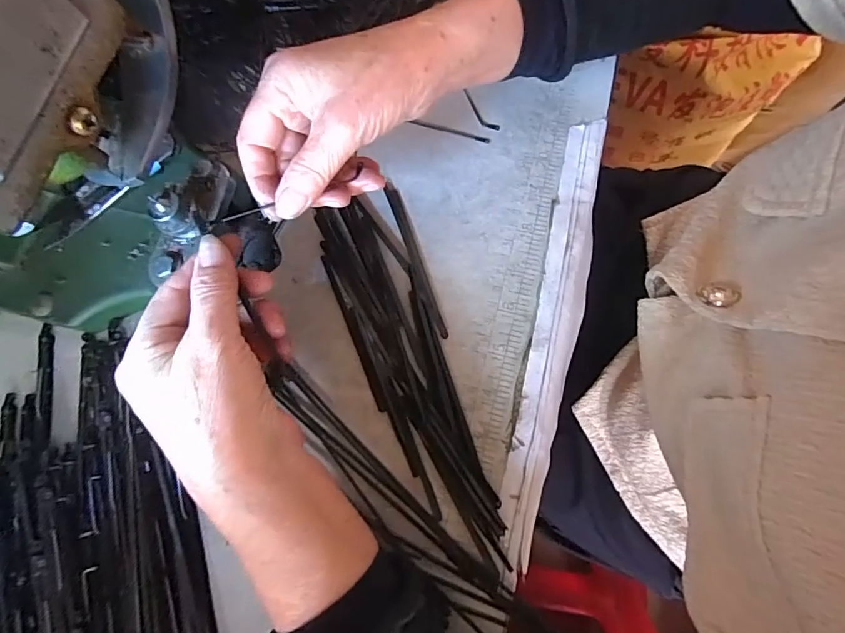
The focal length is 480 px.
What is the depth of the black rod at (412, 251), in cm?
29.3
